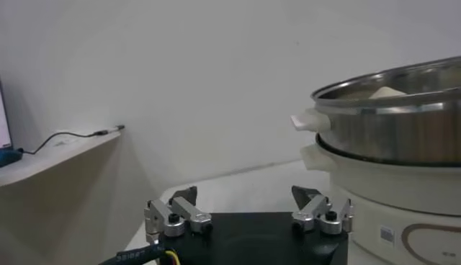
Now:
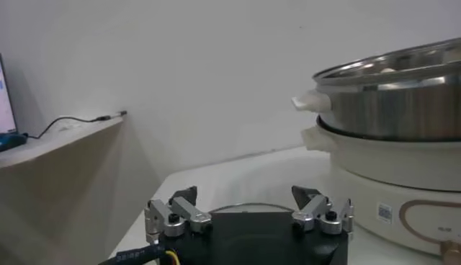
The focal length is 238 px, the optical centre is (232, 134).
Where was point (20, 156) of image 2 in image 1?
[15, 175]
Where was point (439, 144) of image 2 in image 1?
[439, 169]
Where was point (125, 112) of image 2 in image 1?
[123, 127]
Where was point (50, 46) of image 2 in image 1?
[49, 61]
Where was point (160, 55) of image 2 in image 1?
[158, 70]
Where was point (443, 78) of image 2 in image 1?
[441, 105]
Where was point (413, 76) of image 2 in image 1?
[411, 101]
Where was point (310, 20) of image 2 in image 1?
[306, 36]
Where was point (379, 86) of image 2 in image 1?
[378, 110]
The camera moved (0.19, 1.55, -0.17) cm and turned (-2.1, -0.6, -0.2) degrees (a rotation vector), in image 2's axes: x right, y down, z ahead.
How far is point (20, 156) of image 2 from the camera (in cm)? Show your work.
Same point in image 1: (15, 175)
Lens distortion: small
Corrected for the turn = (15, 175) rotated by (2.1, 0.6, 0.2) degrees = (21, 165)
Shift in y = 165 - 156 = 9 px, too small to triangulate
Depth by eye ~ 41.9 cm
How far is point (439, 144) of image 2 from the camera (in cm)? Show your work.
Same point in image 1: (439, 169)
Lens distortion: small
Corrected for the turn = (439, 169) rotated by (2.1, 0.6, 0.2) degrees = (442, 161)
Shift in y = 161 - 144 = 17 px
Pixels from centre = 161 - 134 = 27 px
Depth = (focal length * move down - pixels from centre * move ahead) / shift = (238 * 1.55 - 27 * (-0.17)) / 17 = (368.9 - (-4.59)) / 17 = 373.49 / 17 = 22.0 cm
